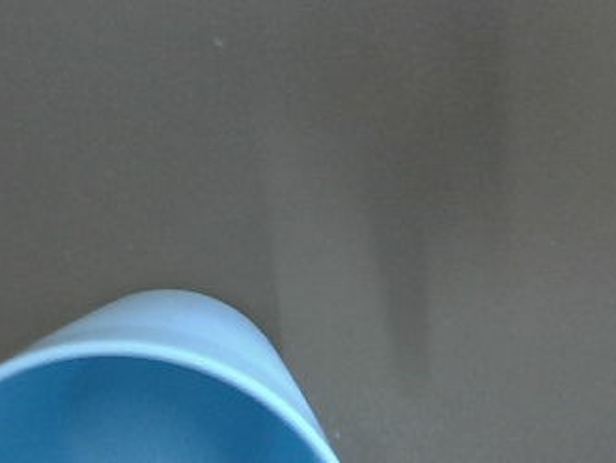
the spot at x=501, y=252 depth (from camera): 20.9 cm.
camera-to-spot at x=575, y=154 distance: 20.7 cm.
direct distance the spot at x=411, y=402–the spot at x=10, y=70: 12.4 cm.
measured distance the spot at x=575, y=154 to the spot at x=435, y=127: 3.4 cm.
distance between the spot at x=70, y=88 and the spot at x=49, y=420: 7.8 cm.
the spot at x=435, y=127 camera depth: 20.4 cm.
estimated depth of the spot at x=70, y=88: 19.8 cm.
